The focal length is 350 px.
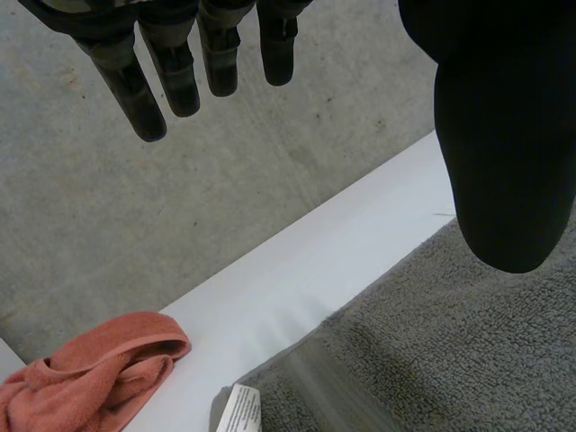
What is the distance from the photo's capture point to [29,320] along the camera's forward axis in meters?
0.59

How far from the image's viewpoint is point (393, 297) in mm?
295

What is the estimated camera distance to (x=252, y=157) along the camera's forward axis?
0.66m

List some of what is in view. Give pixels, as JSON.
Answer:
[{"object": "white label", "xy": [238, 409]}]

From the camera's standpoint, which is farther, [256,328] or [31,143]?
[31,143]

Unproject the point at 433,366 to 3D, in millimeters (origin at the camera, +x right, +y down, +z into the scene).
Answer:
(88, 90, 214)

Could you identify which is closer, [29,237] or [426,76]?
[29,237]

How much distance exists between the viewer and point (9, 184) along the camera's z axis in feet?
1.84

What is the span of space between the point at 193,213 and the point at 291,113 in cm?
26.2

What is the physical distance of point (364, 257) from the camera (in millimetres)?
386

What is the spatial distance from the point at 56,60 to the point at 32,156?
15.7 cm

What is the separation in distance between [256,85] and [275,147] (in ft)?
0.38

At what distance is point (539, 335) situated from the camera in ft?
0.65

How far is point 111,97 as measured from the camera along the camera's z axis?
0.59 m

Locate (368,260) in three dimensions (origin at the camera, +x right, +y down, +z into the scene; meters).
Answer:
(0.085, 0.044, 0.378)

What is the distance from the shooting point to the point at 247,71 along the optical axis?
2.109 feet

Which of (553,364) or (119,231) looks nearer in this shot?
(553,364)

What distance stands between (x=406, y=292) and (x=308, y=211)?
1.385 ft
